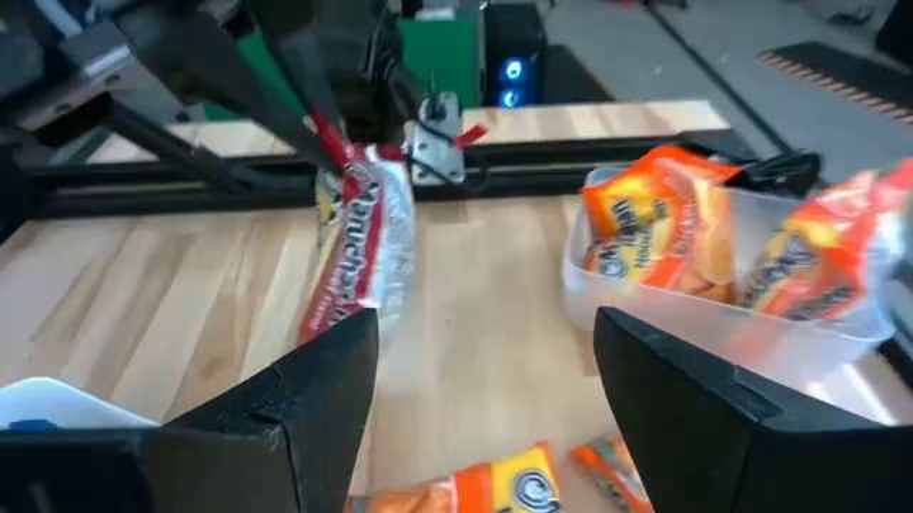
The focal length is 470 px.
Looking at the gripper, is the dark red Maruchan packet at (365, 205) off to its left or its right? left
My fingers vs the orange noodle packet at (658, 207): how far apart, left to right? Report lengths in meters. right: 0.133 m
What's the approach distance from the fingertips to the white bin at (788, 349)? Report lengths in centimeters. 15.6 cm
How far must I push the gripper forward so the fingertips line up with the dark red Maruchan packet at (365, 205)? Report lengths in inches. 4.0 in
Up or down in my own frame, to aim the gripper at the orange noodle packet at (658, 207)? down
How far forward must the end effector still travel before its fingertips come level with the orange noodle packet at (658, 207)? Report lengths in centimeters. 22.5 cm
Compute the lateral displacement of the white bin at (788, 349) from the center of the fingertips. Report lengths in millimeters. right: 199 mm
